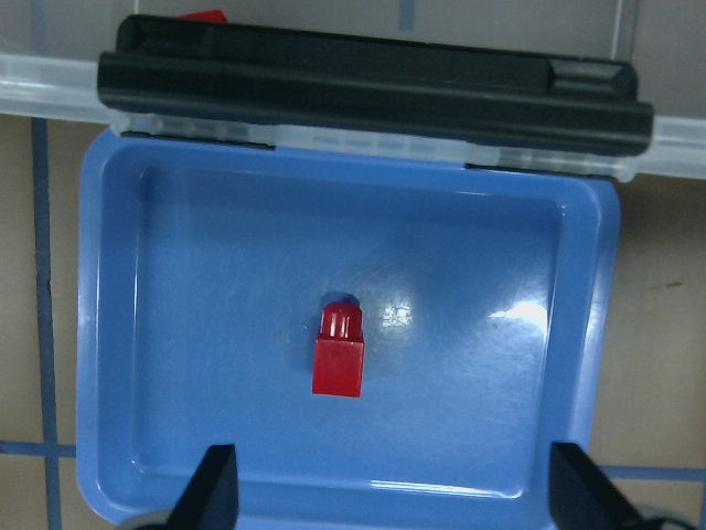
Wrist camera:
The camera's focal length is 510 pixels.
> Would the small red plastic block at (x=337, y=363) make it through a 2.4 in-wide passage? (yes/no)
yes
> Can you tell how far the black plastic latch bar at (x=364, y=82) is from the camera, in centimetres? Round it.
17 cm
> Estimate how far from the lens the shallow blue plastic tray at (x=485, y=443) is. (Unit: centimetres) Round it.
36 cm
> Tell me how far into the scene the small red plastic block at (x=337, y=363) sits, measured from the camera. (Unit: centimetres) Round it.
32 cm
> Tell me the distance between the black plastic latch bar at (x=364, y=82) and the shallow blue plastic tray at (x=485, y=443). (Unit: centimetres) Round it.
28 cm
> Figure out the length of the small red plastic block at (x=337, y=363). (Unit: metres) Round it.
0.06 m
